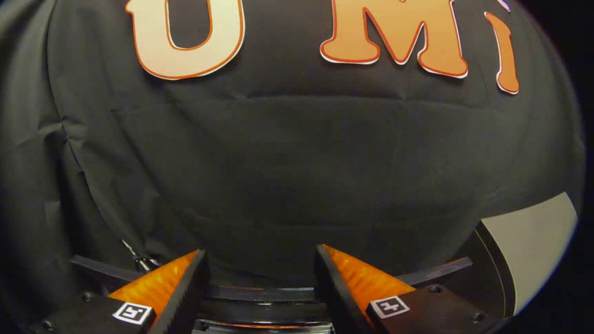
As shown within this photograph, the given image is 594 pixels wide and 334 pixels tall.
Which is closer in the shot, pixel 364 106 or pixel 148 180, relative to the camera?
pixel 364 106

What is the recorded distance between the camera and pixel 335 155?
456 millimetres

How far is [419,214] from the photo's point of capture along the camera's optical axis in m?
0.537

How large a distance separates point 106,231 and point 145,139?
0.376 m

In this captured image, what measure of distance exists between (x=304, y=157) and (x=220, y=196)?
0.755 feet

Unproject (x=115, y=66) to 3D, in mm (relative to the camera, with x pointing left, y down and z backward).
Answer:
(413, -278, -334)

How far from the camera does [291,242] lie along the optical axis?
0.571 meters

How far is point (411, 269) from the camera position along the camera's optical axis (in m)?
0.649

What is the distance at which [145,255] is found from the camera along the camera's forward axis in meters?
0.552

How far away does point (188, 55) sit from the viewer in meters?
0.343

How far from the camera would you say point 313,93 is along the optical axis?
0.394 meters

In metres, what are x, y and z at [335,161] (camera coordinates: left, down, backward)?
(-0.081, -0.012, -0.463)

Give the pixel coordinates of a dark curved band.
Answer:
[260,293]

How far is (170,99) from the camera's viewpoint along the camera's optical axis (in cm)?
39.2

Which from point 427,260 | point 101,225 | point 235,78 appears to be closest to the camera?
point 235,78

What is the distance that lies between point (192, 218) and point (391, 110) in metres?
0.578

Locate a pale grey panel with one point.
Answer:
(532, 241)

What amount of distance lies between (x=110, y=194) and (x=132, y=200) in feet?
0.239

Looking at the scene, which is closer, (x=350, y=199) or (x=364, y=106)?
(x=364, y=106)
